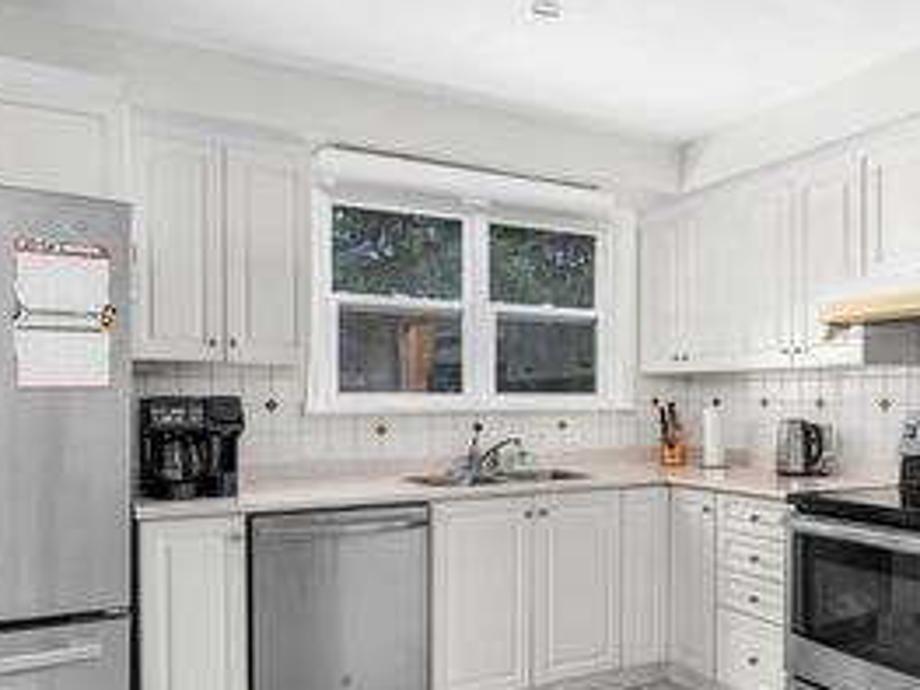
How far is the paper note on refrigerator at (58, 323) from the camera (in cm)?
222.7
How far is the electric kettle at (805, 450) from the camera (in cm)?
365.2
